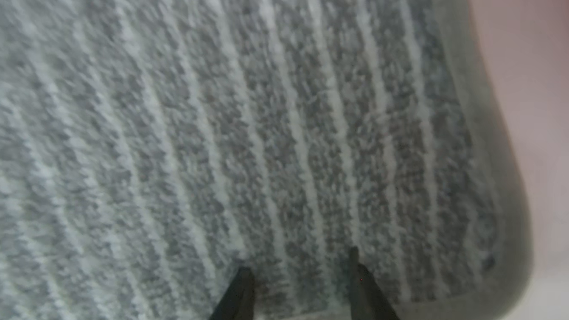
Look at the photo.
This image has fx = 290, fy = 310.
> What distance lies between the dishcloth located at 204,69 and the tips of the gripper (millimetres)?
72
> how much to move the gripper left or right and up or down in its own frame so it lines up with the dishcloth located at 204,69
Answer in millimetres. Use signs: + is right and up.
(-29, 63)
